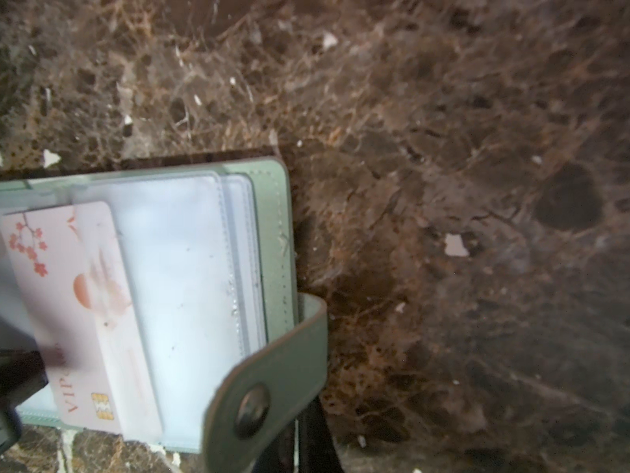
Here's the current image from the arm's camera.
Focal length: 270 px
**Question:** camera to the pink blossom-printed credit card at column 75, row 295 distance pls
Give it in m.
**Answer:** 0.093 metres

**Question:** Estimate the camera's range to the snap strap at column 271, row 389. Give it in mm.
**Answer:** 62 millimetres

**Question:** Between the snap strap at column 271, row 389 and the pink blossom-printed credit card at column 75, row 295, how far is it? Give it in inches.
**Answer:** 3.4 inches

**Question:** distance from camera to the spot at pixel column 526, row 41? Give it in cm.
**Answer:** 7.5 centimetres

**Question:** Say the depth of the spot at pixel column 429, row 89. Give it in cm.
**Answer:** 7.9 centimetres

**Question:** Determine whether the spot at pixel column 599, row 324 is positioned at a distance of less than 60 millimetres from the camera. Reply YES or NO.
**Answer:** NO

